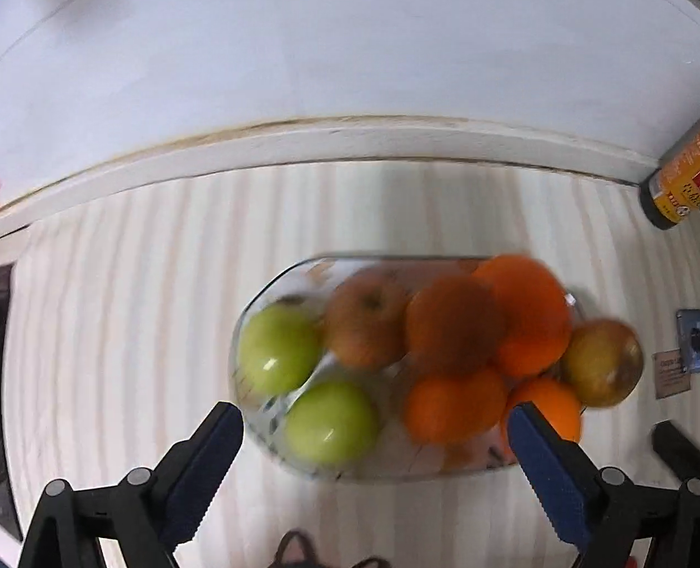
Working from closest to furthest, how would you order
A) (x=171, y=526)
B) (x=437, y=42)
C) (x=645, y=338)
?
1. (x=171, y=526)
2. (x=437, y=42)
3. (x=645, y=338)

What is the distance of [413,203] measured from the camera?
0.290 m

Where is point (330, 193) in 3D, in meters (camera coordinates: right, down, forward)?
(-0.018, -0.081, 0.297)

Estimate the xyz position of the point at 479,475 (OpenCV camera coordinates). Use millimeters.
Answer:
(98, 147, 218)

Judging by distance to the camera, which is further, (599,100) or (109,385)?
(109,385)

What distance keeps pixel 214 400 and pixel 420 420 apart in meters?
0.162

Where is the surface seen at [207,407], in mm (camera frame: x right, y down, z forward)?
(-116, 97, 244)

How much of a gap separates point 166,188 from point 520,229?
0.352 meters

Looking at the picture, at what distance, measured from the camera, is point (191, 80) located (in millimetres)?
211

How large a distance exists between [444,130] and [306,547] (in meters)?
0.365

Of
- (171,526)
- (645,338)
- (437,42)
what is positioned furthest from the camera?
(645,338)

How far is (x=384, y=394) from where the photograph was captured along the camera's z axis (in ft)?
0.765

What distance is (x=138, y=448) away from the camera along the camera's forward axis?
234mm

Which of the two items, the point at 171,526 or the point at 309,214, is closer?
the point at 171,526

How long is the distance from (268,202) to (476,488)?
298 mm

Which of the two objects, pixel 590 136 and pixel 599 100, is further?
pixel 590 136

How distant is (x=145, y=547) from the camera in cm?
4.2

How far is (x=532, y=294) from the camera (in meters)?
0.182

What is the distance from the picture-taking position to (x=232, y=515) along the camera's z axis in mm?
216

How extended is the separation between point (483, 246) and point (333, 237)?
12.8 cm

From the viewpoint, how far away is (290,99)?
0.247 meters

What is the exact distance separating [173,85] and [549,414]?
1.163 ft

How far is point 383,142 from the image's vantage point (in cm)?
28.6
